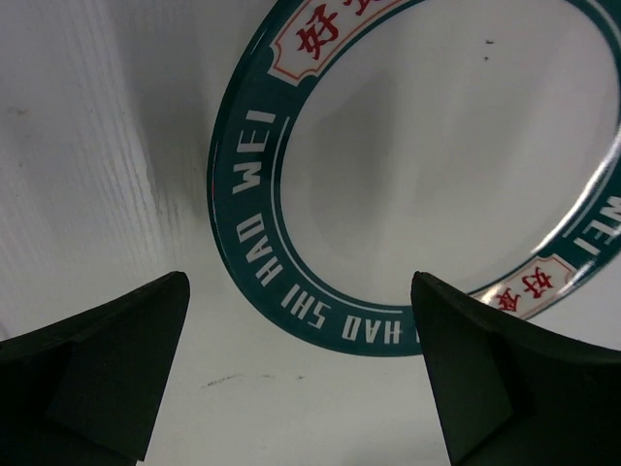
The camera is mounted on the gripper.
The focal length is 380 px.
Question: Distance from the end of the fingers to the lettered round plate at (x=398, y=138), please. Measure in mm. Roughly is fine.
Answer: roughly 68 millimeters

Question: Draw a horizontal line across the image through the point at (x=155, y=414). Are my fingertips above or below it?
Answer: above

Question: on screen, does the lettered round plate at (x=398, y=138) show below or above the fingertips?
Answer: above

